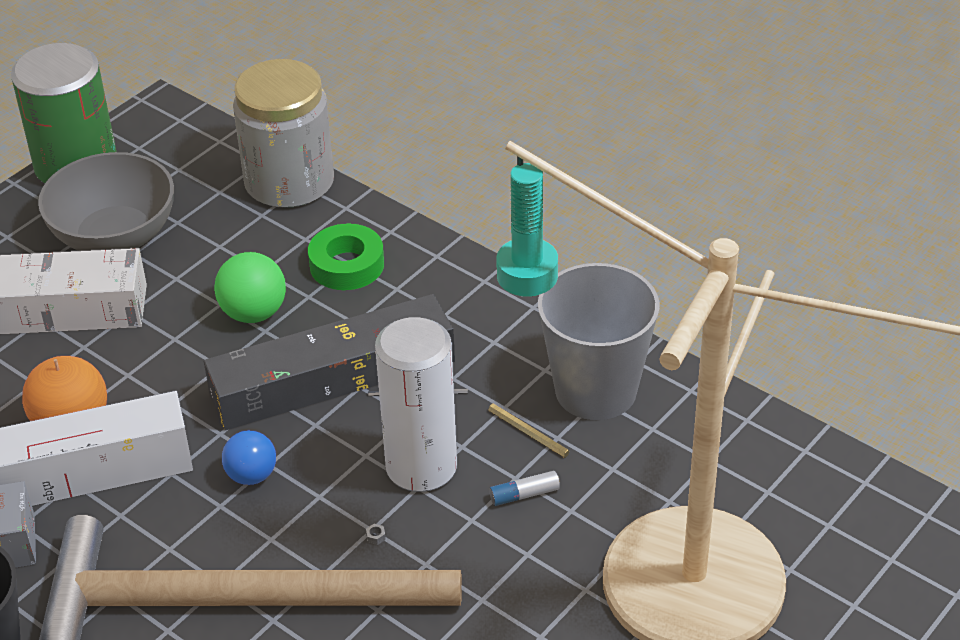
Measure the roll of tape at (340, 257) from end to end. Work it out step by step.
Actual size ≈ 6.2 cm
Opposite edges: (308, 257), (383, 257)
Size in pixels = 383 − 308 = 75 px
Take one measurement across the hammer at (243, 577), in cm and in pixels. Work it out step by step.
Actual size ≈ 28.1 cm
Opposite edges: (54, 577), (460, 577)
Size in pixels = 460 − 54 = 406 px
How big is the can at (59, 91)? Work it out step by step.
Actual size ≈ 10.3 cm
Opposite edges: (48, 44), (76, 160)
Size in pixels = √((76 − 48)² + (160 − 44)²) = 119 px
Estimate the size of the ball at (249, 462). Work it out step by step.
Actual size ≈ 3.9 cm
Opposite edges: (249, 431), (249, 484)
Size in pixels = 484 − 431 = 53 px
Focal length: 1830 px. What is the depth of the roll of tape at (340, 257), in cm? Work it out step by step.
Depth = focal length × actual size / size in pixels = 1830 × 6.2 / 75 = 151.3 cm
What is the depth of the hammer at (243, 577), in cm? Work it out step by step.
Depth = focal length × actual size / size in pixels = 1830 × 28.1 / 406 = 126.7 cm
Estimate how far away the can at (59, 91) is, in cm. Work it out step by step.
Depth = focal length × actual size / size in pixels = 1830 × 10.3 / 119 = 158.4 cm
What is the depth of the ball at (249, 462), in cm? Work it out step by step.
Depth = focal length × actual size / size in pixels = 1830 × 3.9 / 53 = 134.7 cm
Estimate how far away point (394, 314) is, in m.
1.431
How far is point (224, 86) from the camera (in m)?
3.195
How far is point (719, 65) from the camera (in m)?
3.206
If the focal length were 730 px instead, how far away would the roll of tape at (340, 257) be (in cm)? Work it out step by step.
Depth = focal length × actual size / size in pixels = 730 × 6.2 / 75 = 60.3 cm
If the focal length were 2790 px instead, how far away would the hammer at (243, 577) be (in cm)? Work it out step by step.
Depth = focal length × actual size / size in pixels = 2790 × 28.1 / 406 = 193.1 cm
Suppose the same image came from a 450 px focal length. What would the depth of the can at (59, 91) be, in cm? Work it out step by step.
Depth = focal length × actual size / size in pixels = 450 × 10.3 / 119 = 38.9 cm
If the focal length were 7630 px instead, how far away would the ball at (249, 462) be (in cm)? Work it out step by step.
Depth = focal length × actual size / size in pixels = 7630 × 3.9 / 53 = 561.5 cm
